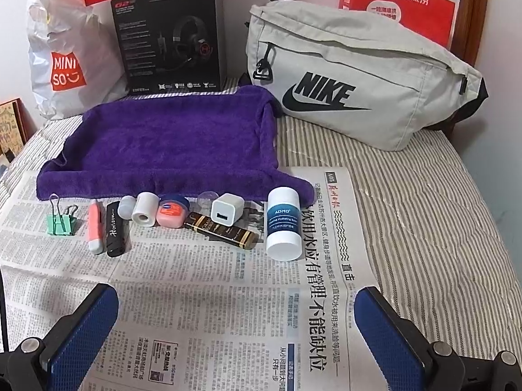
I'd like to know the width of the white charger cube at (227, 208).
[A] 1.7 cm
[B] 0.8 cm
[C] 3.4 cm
[C] 3.4 cm
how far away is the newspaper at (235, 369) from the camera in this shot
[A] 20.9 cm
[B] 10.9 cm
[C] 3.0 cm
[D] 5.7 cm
[A] 20.9 cm
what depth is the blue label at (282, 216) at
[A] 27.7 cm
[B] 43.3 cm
[A] 27.7 cm
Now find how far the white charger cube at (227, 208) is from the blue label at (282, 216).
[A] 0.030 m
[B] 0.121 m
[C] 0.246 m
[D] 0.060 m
[D] 0.060 m
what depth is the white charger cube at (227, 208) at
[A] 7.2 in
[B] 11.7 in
[B] 11.7 in
